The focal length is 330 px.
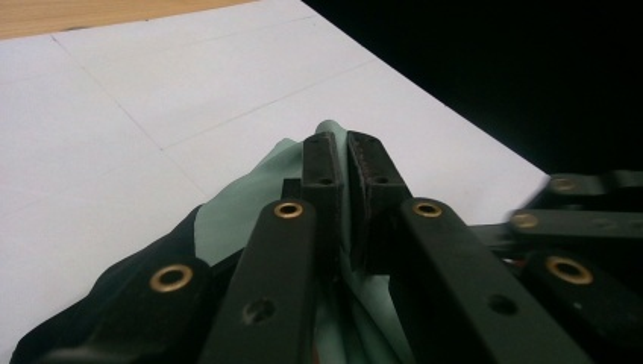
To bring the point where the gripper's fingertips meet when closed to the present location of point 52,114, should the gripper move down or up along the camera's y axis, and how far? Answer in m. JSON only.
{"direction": "up", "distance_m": 0.040}

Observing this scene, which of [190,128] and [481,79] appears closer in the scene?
[190,128]

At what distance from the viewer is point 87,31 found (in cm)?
27.8

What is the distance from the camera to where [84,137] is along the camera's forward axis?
212mm

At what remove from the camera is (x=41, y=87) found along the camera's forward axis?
227mm

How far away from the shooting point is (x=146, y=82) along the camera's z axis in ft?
0.855

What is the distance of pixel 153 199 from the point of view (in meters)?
0.200

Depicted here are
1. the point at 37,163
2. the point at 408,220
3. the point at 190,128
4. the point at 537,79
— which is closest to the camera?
the point at 408,220

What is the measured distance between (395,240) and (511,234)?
0.169 feet

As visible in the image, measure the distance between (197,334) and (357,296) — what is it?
44 millimetres

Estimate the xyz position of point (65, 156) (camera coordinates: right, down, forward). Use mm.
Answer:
(-157, -16, 200)

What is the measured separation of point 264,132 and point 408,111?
0.161 meters

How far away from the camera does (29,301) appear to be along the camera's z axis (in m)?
0.150

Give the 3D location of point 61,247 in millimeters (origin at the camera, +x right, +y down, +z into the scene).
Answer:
(-134, 34, 167)

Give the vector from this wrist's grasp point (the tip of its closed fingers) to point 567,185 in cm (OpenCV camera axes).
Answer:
(8.3, 0.6, 0.8)

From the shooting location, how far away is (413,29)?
0.425m

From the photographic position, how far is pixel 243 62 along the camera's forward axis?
12.40 inches

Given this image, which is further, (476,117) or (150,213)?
(476,117)

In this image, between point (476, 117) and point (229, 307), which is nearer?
point (229, 307)

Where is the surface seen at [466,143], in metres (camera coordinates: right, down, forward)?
(0.147, -0.040, 0.335)

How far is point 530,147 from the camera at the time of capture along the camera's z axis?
15.21 inches

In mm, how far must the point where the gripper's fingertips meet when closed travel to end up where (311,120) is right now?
191

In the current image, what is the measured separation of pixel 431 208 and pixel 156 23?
339mm

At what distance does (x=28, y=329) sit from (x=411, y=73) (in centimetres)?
44.4

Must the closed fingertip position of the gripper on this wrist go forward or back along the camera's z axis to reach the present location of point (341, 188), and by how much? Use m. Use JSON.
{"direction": "back", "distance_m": 0.022}

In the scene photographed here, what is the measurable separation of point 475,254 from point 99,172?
0.216 meters

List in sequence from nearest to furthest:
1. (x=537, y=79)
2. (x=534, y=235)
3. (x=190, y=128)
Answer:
(x=534, y=235)
(x=190, y=128)
(x=537, y=79)
